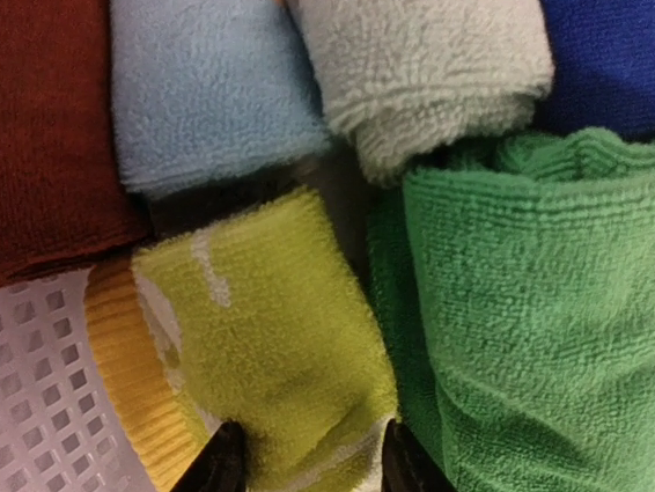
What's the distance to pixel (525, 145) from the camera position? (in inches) 2.7 inches
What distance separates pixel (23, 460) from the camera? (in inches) 3.5 inches
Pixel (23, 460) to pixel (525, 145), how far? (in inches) 6.5 inches
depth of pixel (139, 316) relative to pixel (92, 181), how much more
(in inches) 1.1 inches
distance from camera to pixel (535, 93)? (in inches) 2.5 inches
